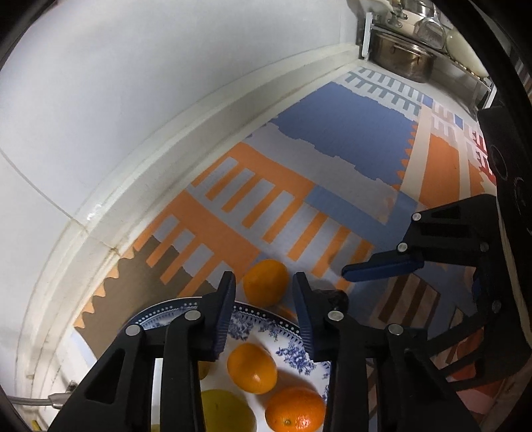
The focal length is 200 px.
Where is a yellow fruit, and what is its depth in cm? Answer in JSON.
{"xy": [265, 284], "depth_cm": 13.4}
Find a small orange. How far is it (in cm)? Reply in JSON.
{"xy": [252, 368], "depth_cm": 10.4}
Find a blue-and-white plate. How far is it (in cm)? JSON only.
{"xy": [252, 324], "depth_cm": 13.2}
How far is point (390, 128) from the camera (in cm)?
23.2
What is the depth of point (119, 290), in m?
0.157
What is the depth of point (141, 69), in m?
0.116
